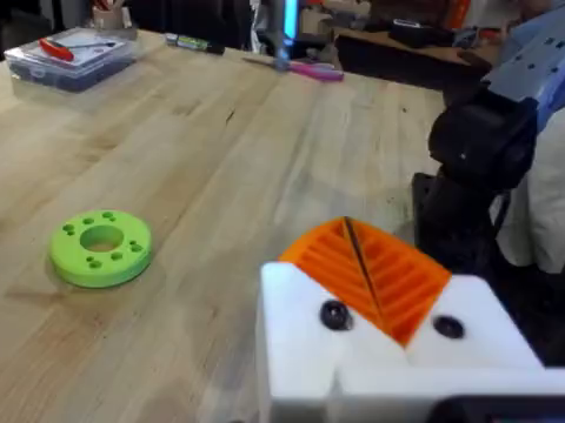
If I'm looking through this camera, how far away is the green disc at pixel 99,248? Report lengths in inches.
Answer: Estimated at 15.6 inches.
Before the grasp: does the green disc at pixel 99,248 fit within a 5 inches grip aperture? Yes or no?
Answer: Yes.
